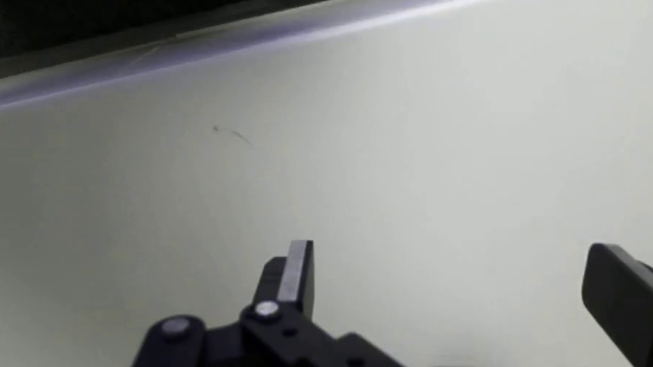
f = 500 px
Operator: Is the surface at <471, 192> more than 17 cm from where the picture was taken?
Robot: Yes
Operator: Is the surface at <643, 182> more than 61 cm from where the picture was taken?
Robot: No
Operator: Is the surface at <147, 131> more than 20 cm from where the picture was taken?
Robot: Yes
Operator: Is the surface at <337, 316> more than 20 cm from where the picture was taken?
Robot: Yes
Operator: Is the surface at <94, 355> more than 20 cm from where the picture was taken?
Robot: Yes
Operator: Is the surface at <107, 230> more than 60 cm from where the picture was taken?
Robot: No
